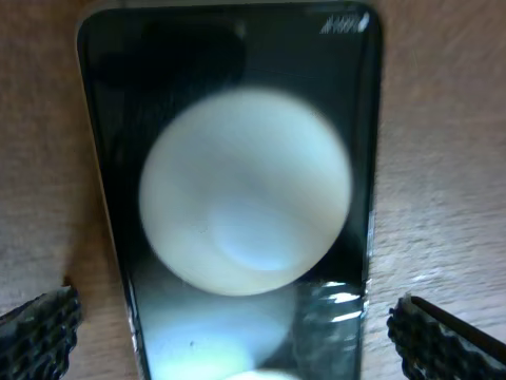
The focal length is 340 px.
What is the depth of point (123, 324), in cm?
10.7
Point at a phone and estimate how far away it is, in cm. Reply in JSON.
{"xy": [171, 53], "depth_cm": 8.3}
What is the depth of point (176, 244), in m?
0.096
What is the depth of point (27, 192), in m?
0.091
